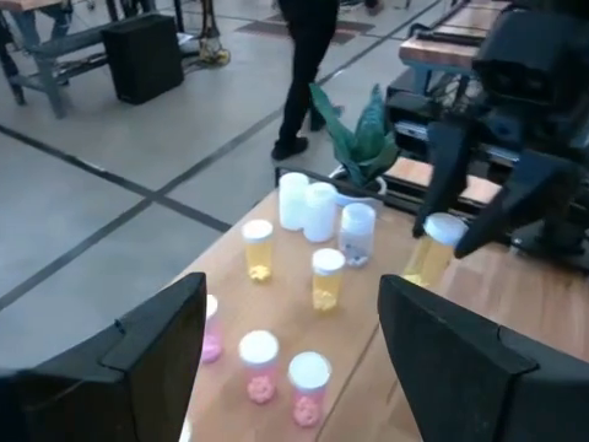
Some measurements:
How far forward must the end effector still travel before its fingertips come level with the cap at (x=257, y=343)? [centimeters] Approximately 13.5 cm.
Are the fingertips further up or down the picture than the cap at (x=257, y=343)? Up.
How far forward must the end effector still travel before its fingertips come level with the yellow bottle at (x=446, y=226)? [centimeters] Approximately 14.5 cm.
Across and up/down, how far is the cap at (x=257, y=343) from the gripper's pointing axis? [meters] Left 0.015 m, down 0.117 m.
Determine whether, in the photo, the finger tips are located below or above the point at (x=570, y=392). Above.
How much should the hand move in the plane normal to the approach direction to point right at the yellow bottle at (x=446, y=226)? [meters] Right 0.108 m, down 0.034 m.
